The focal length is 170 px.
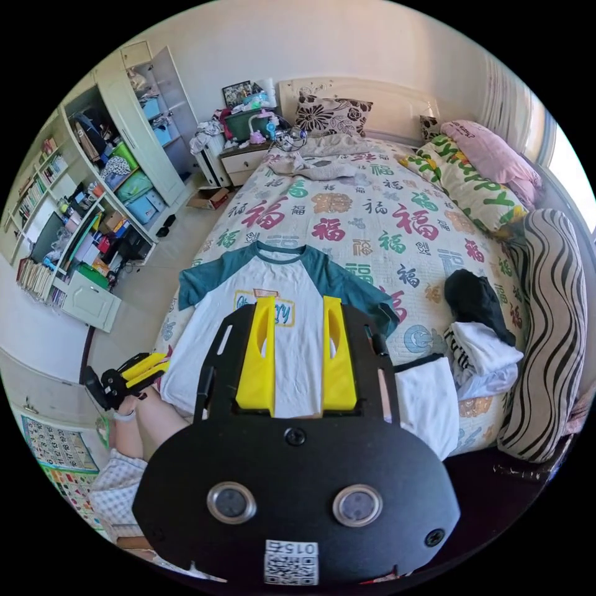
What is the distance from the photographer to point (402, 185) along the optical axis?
26.09 inches

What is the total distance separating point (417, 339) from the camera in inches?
15.38

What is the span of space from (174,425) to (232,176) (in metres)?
1.820

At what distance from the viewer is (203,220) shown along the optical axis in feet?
4.709

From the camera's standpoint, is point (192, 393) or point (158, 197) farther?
point (158, 197)

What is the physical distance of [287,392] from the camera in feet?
1.285

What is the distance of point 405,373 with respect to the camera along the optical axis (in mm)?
304

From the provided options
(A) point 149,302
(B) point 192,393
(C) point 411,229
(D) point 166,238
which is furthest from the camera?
(D) point 166,238

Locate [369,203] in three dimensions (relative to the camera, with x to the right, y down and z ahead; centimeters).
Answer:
(28.7, -41.0, 62.0)

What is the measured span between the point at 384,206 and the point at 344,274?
39.7 centimetres

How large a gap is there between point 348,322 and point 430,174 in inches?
46.30

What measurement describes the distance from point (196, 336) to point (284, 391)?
0.311 meters

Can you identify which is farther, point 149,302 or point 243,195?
point 149,302

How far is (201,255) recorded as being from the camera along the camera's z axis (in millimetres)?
631

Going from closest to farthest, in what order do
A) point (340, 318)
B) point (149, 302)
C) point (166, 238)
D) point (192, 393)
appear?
point (340, 318)
point (192, 393)
point (149, 302)
point (166, 238)

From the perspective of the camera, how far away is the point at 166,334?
489mm

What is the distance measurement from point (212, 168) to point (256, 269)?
1564 mm

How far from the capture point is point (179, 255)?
1300mm

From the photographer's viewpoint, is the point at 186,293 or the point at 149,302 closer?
the point at 186,293

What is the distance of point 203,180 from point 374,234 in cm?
222.3

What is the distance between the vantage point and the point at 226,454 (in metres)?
0.038

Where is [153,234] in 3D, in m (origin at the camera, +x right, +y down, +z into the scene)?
(-1.557, -0.733, 1.405)

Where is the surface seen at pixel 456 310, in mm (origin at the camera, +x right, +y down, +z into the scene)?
(462, 21, 389)
